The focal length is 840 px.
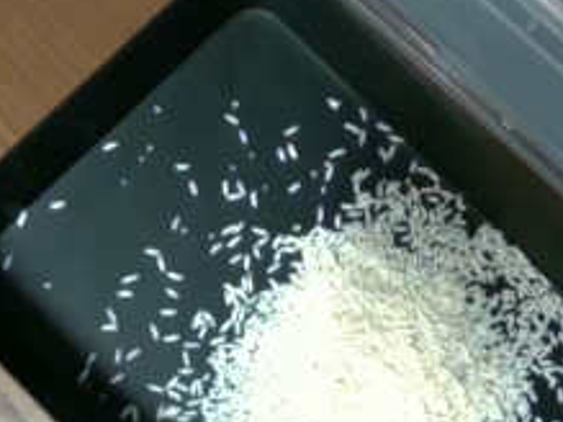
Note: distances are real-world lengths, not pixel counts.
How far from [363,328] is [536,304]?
0.073 meters

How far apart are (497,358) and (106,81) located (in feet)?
0.647

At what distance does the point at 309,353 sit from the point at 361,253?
0.152 feet

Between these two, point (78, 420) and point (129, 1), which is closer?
point (78, 420)

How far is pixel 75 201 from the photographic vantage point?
34.2cm

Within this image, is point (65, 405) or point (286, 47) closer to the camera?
point (65, 405)

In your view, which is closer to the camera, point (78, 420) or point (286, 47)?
point (78, 420)

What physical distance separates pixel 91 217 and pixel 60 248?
0.058 ft

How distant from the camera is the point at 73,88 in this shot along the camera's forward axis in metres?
0.350

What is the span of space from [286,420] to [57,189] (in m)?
0.132

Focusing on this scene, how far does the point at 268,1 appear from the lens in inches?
14.11

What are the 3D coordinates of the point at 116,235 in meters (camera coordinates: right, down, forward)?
(-0.068, 0.010, 0.341)

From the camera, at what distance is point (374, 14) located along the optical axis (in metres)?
0.351

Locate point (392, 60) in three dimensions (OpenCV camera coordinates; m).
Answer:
(0.046, -0.063, 0.349)

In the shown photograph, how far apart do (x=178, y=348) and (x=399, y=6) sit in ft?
0.547

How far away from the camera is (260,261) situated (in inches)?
13.53

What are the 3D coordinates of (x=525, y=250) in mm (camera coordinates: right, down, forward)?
(102, 17, 352)

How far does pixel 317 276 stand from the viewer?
344mm

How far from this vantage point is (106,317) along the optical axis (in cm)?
33.6

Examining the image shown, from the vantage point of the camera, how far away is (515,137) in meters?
0.350

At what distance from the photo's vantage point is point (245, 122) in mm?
352
